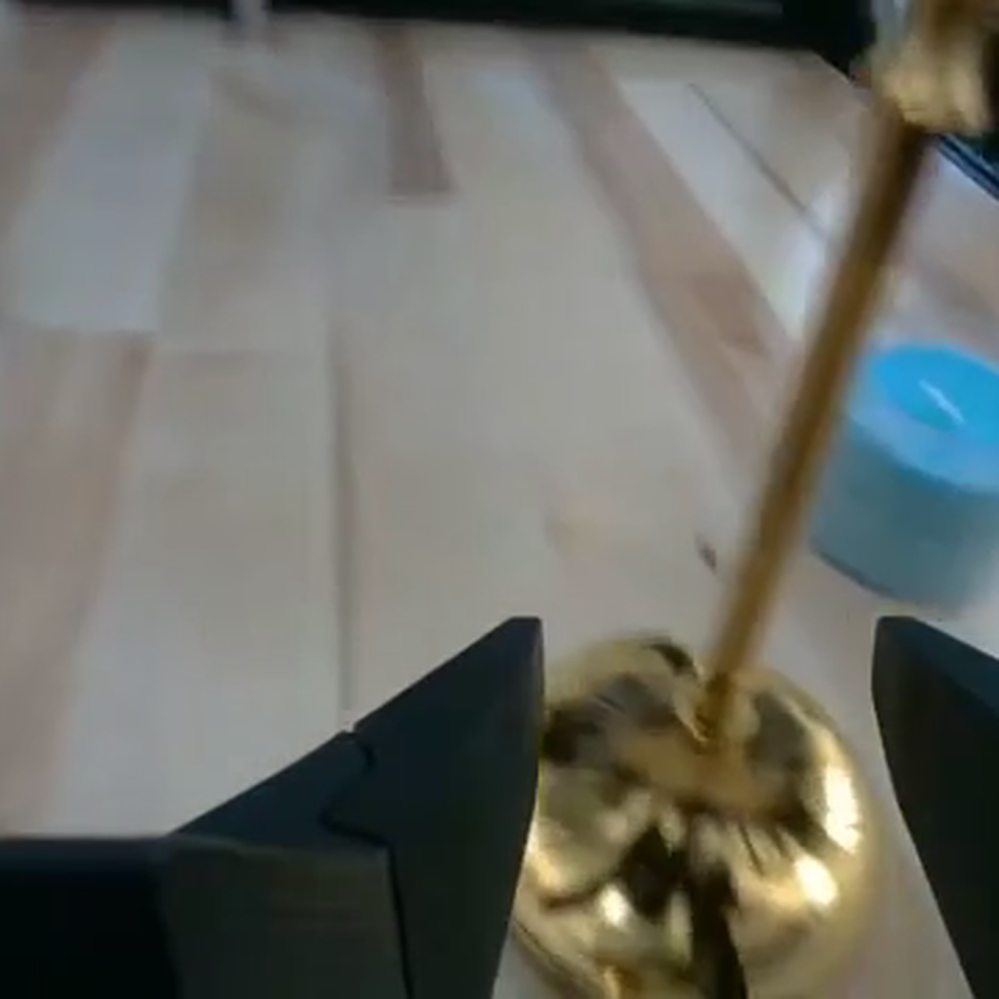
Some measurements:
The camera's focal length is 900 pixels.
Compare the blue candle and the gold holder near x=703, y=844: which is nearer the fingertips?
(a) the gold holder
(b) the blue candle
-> a
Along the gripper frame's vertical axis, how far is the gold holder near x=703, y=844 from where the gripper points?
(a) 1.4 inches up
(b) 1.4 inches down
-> b
